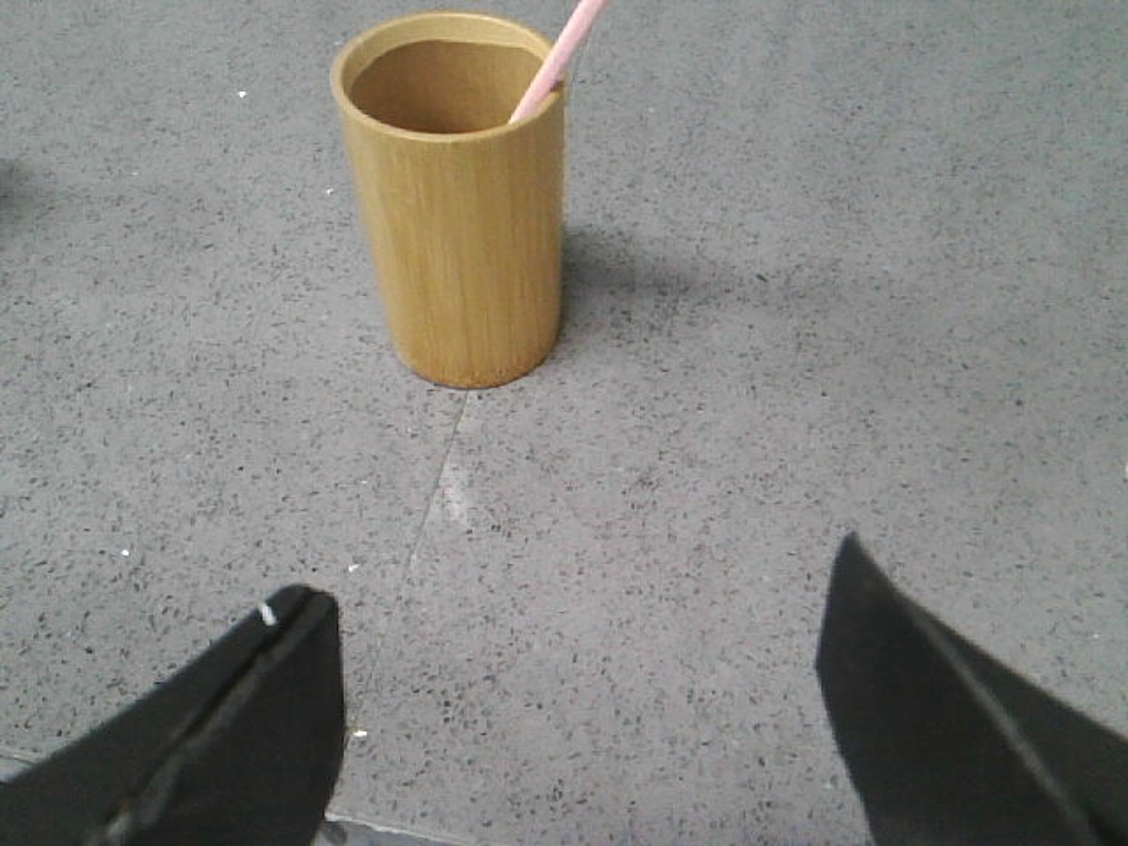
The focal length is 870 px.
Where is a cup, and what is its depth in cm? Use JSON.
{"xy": [460, 185], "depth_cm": 29.7}
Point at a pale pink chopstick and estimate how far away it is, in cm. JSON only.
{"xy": [573, 34], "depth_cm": 28.2}
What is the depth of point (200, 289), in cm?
42.3
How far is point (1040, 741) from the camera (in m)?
0.073
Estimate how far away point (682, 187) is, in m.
0.469
